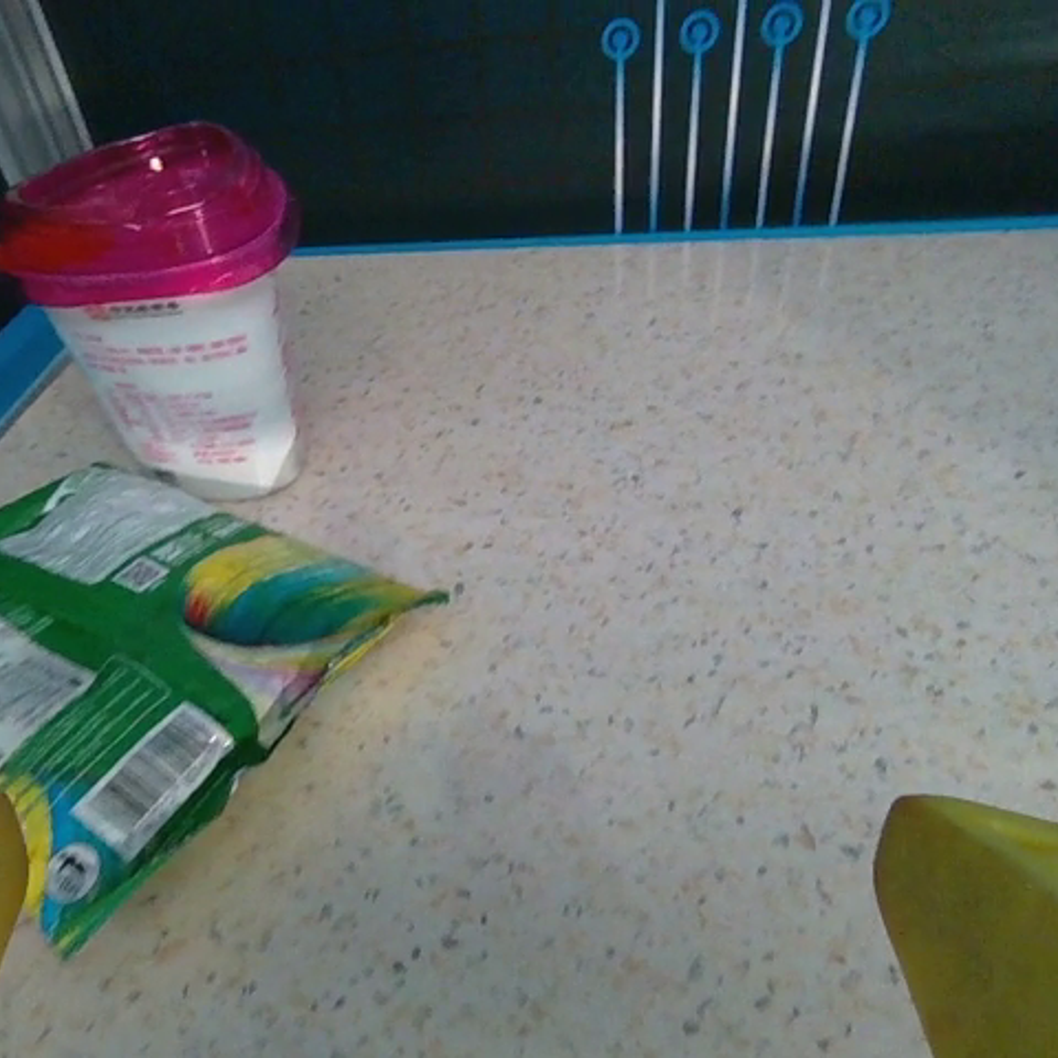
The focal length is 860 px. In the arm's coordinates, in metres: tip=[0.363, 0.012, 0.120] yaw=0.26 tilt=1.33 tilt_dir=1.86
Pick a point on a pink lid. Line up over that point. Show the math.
Pink lid: pixel (162, 221)
Where the gripper would land: below the picture
Offset right in the picture ≈ -0.084 m
Offset up in the picture ≈ 0.195 m
Picture right, in the arm's axes = (cos(yaw), sin(yaw)) = (cos(0.26), sin(0.26)) = (0.966, 0.257)
Picture up, in the arm's axes = (-sin(yaw), cos(yaw)) = (-0.257, 0.966)
Move = offset right * picture right + offset up * picture up = -0.084 * (0.966, 0.257) + 0.195 * (-0.257, 0.966) = (-0.131, 0.167) m
Target = tip + move = (0.363, 0.012) + (-0.131, 0.167) = (0.232, 0.179) m
Length of the move = sqrt((-0.131)^2 + 0.167^2) = 0.212 m
Lined up before the move (within 0.02 m)? 0.212 >= 0.02, so no
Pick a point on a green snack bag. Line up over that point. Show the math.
Green snack bag: pixel (80, 662)
Where the gripper would land: below the picture
Offset right in the picture ≈ -0.106 m
Offset up in the picture ≈ 0.097 m
Picture right, in the arm's axes = (cos(yaw), sin(yaw)) = (cos(0.26), sin(0.26)) = (0.966, 0.257)
Picture up, in the arm's axes = (-sin(yaw), cos(yaw)) = (-0.257, 0.966)
Move = offset right * picture right + offset up * picture up = -0.106 * (0.966, 0.257) + 0.097 * (-0.257, 0.966) = (-0.127, 0.066) m
Target = tip + move = (0.363, 0.012) + (-0.127, 0.066) = (0.236, 0.078) m
Length of the move = sqrt((-0.127)^2 + 0.066^2) = 0.143 m
Lined up before the move (within 0.02 m)? 0.143 >= 0.02, so no
